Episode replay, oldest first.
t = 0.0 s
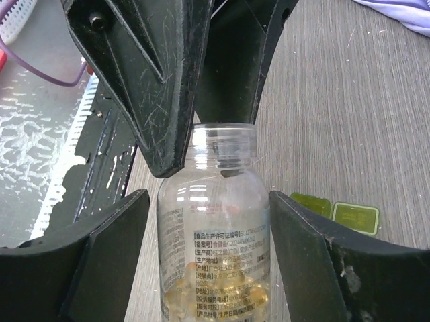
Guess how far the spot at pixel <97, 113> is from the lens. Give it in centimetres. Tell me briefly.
Depth: 42.2 cm.

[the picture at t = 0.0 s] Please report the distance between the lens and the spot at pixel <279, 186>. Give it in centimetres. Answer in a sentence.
It's about 30.9 cm away.

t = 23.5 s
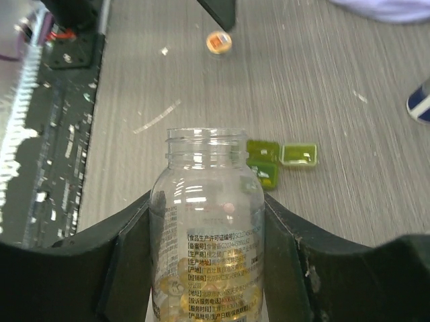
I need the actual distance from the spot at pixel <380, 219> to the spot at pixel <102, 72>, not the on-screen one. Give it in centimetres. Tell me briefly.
Approximately 43.1 cm.

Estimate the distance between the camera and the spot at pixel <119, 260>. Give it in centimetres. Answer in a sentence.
The depth is 7.8 cm.

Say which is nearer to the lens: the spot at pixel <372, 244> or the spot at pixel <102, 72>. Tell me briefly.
Should be the spot at pixel <372, 244>.

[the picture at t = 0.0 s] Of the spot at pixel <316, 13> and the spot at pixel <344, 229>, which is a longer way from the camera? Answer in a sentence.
The spot at pixel <316, 13> is further away.

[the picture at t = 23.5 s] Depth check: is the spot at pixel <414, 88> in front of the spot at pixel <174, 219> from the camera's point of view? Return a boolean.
False

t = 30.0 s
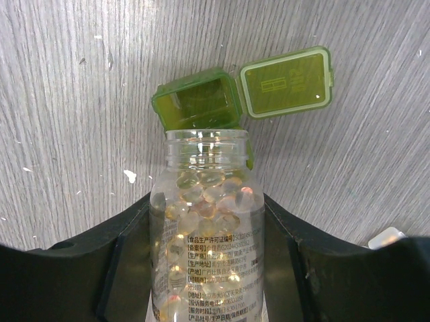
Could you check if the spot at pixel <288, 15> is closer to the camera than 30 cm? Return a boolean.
True

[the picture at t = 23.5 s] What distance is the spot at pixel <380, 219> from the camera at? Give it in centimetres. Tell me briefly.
29.7 cm, roughly.

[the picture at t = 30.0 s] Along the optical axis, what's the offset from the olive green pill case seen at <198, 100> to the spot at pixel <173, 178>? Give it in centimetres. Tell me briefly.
Something like -3.4 cm.

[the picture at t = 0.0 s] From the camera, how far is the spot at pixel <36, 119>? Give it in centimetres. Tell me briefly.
45.8 cm from the camera.

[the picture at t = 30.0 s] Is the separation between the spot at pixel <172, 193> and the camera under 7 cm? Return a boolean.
False

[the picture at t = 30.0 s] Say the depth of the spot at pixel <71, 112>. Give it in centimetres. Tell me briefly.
Roughly 14.5 cm from the viewpoint.

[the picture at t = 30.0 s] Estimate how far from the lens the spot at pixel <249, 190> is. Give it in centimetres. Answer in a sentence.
That's 10.8 cm.

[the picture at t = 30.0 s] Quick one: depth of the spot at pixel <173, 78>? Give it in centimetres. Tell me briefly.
Depth: 14.0 cm.

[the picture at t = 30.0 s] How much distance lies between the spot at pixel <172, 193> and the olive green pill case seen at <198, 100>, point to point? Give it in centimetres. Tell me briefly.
Around 5.9 cm, point to point.

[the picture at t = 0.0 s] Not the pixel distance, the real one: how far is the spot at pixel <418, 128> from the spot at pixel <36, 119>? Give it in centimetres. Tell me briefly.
Just about 56.6 cm.

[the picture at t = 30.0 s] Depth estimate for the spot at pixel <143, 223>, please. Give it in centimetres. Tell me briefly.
Looks like 10.6 cm.

